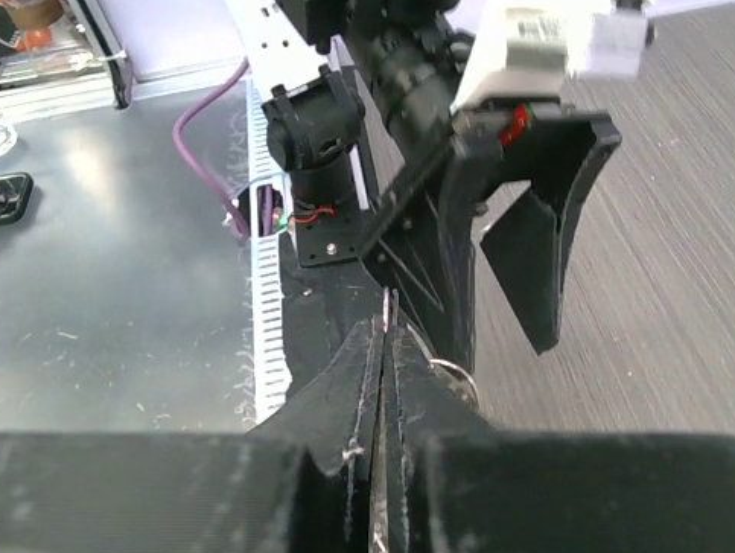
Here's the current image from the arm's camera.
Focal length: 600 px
Say the depth of the spot at (732,113). A rough figure will do. Reply in plain English. Answer: Its depth is about 65 cm.
Q: distance between the spot at (726,95) and the spot at (615,253)? A rough figure will do. Reply in plain English. Answer: That's roughly 29 cm.
What's the camera depth reading for the spot at (615,253)? A rough figure will do. Reply in plain English. Answer: Close to 56 cm.
Measure the spot at (464,124) to the spot at (337,326), straight line. A rough figure will do. Reply in plain English. Answer: About 33 cm, straight-line.
So how far away from us is the spot at (464,124) in this picture? A rough figure will do. Reply in plain English. Answer: Somewhere near 25 cm.
Quick one: depth of the spot at (732,375)? A rough figure will do. Reply in plain English. Answer: Approximately 47 cm.
